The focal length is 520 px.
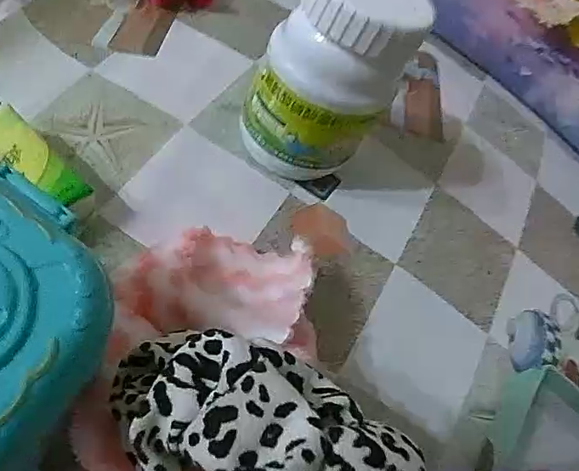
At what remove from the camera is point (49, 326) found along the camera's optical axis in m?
0.102

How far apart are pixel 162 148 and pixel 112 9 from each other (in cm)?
10.9

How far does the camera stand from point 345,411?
0.418ft

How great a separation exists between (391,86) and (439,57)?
0.589 feet

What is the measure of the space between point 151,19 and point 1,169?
0.195 metres

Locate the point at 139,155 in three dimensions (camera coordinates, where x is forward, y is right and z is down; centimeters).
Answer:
(23.5, -6.9, -3.9)

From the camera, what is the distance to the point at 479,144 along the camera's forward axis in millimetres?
324

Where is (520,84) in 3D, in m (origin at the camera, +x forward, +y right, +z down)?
(0.369, 0.177, -0.126)

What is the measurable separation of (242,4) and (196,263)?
0.675ft

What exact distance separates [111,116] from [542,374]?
235 millimetres

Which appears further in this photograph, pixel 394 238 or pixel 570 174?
pixel 570 174

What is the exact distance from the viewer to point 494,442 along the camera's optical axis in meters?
0.208

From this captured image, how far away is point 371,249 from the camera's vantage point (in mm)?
252

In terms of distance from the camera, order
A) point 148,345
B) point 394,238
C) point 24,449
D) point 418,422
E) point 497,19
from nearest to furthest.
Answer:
point 24,449 → point 148,345 → point 418,422 → point 394,238 → point 497,19

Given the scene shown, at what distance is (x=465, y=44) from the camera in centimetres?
37.2

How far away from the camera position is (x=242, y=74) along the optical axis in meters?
0.284

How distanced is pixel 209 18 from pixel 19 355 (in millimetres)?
259

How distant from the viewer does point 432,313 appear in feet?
0.806

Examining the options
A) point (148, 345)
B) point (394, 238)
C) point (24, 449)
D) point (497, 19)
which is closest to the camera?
point (24, 449)

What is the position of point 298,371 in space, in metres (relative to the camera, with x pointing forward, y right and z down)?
(0.133, 0.002, 0.035)

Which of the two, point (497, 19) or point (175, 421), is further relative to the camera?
point (497, 19)

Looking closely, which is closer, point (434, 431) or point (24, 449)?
point (24, 449)

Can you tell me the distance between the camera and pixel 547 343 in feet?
0.865
